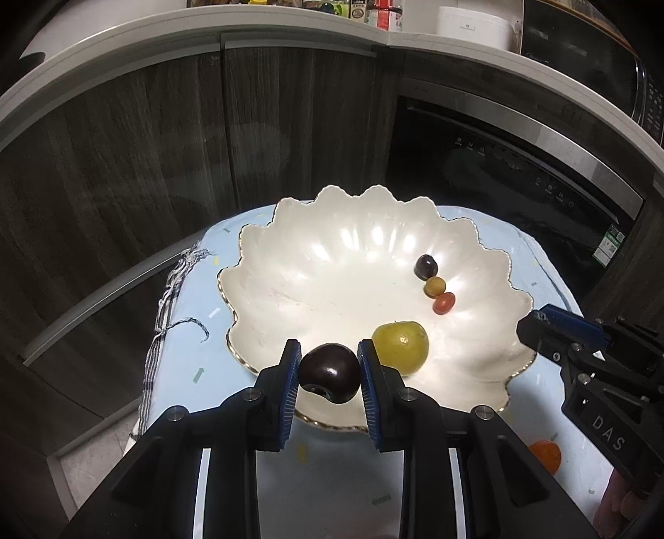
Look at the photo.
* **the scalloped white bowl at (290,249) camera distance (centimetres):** 26.8
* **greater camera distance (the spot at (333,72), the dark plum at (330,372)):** spot at (333,72)
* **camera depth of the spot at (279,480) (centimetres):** 14.4
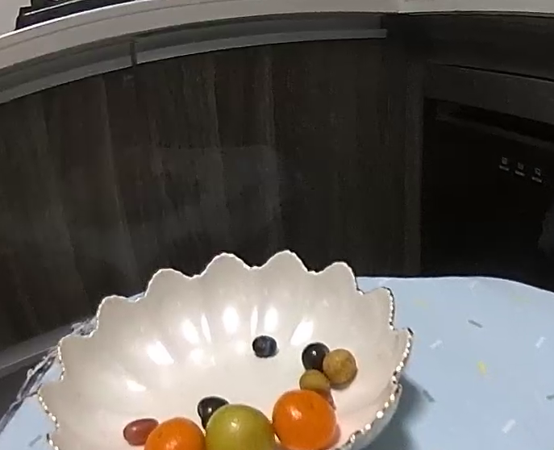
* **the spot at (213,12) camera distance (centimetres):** 57.8
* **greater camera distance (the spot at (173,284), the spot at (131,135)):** spot at (131,135)
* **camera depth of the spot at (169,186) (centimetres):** 65.1
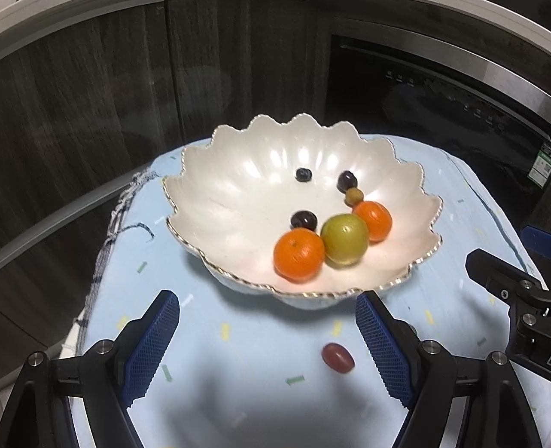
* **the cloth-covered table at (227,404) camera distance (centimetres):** 16.4
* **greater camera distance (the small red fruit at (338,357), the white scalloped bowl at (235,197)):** white scalloped bowl
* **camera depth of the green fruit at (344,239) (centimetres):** 22.9
